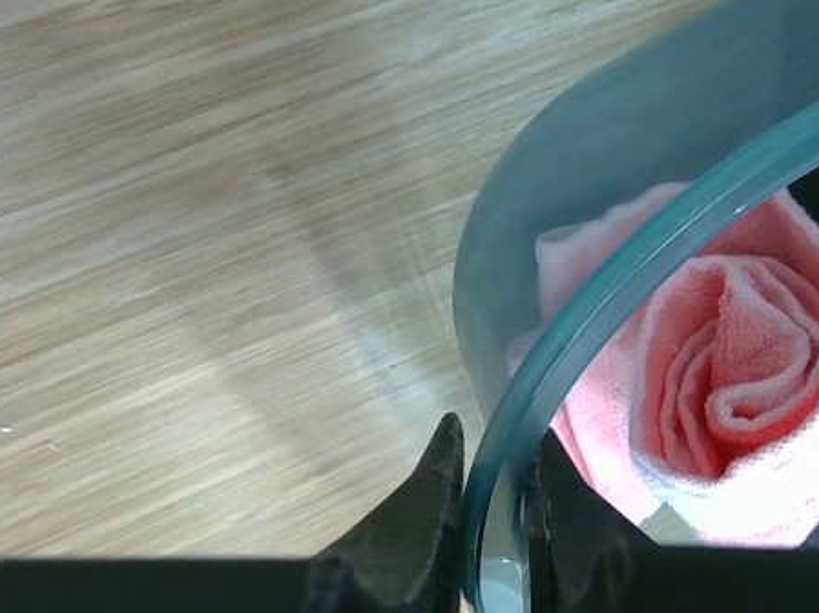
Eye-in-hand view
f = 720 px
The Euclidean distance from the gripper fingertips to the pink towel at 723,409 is 5.6 centimeters.
